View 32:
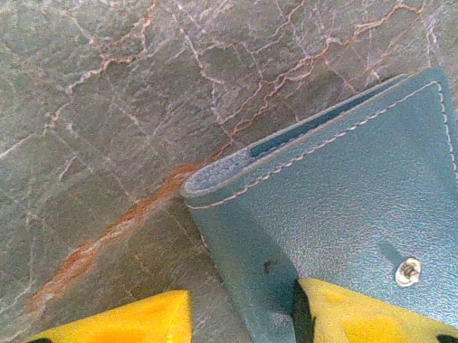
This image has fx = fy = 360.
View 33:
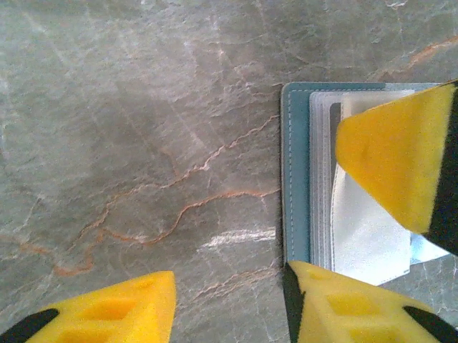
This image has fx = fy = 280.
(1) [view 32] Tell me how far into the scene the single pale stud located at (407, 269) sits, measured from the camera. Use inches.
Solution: Estimated at 3.9 inches.
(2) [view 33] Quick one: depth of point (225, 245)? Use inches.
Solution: 5.1 inches, roughly.
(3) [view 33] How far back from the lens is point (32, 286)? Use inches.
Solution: 4.2 inches.
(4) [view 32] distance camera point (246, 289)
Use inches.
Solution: Looks like 3.4 inches.
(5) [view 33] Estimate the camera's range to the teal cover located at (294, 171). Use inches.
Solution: It's 5.3 inches away.
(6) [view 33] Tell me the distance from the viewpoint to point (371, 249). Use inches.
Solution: I'd estimate 5.5 inches.
